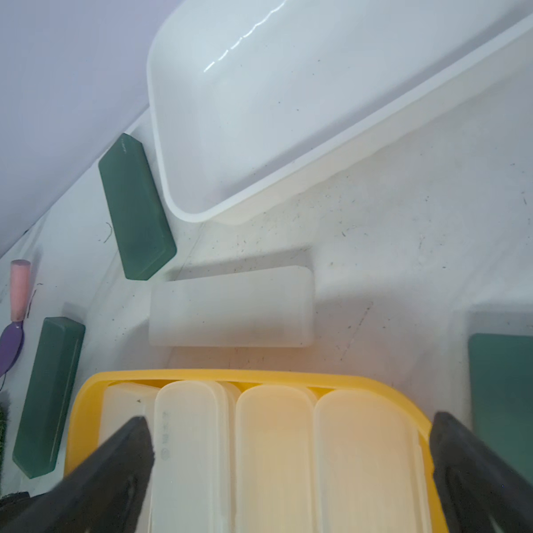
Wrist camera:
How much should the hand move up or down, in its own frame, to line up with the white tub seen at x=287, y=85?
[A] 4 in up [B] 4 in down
[A]
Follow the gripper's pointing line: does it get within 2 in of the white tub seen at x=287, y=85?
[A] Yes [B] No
[B]
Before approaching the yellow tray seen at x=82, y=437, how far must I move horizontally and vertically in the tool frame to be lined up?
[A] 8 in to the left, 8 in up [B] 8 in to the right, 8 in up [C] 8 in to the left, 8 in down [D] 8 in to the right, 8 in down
[C]
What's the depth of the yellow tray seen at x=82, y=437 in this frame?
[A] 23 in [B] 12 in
[B]
